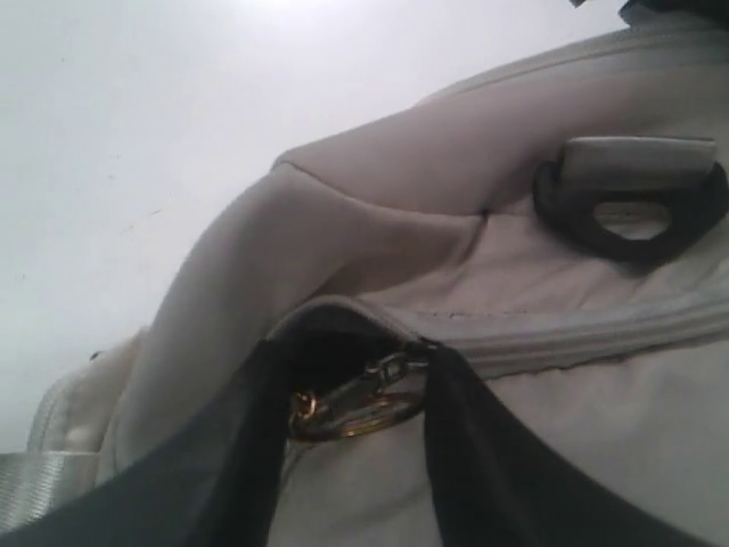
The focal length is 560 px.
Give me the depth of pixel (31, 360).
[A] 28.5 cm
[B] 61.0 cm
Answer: A
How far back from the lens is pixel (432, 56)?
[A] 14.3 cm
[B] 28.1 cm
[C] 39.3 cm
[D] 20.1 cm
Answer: C
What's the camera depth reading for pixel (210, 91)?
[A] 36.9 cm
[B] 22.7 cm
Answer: A
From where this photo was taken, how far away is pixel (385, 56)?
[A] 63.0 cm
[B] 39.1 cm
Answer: B
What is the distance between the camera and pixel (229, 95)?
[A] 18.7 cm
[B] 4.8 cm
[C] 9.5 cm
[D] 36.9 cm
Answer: D
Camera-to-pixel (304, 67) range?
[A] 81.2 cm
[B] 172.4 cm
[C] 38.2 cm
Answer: C
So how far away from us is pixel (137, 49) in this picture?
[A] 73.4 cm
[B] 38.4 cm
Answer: B
